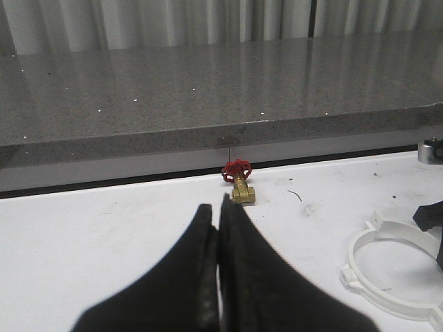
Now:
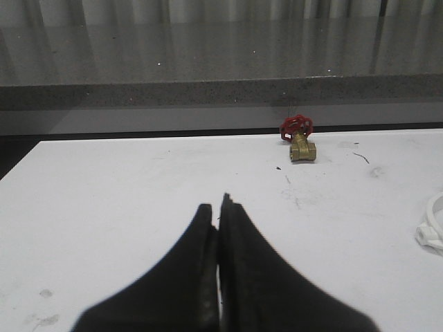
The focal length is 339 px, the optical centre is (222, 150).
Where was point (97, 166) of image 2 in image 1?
[43, 229]
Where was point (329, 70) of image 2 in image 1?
[262, 113]
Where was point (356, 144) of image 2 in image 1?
[291, 180]
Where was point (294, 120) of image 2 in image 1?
[234, 164]
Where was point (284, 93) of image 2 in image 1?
[223, 138]
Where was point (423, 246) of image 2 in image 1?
[346, 287]
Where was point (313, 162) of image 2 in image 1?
[253, 204]
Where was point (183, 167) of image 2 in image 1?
[131, 222]
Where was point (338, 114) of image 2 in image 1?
[274, 152]
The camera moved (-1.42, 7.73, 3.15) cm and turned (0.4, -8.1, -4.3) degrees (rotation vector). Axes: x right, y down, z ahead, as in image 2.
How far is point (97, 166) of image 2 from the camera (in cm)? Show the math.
Same point in image 1: (43, 229)
Lens distortion: small
Corrected for the turn = (43, 229) rotated by (-0.4, 8.1, 4.3) degrees = (95, 215)
Parallax in y = 215 - 166 = 49 px
Pixels from centre = 215 - 150 = 65 px
Depth = (focal length * move down - pixels from centre * move ahead) / parallax = (339 * 7.73 - 65 * 3.15) / 49 = (2620.47 - 204.75) / 49 = 2415.72 / 49 = 49.3 cm
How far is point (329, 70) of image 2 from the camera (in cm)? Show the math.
Same point in image 1: (262, 113)
Lens distortion: small
Corrected for the turn = (262, 113) rotated by (-0.4, 8.1, 4.3) degrees = (314, 119)
Parallax in y = 119 - 70 = 49 px
Pixels from centre = 119 - 150 = -31 px
Depth = (focal length * move down - pixels from centre * move ahead) / parallax = (339 * 7.73 - (-31) * 3.15) / 49 = (2620.47 - (-97.65)) / 49 = 2718.12 / 49 = 55.5 cm
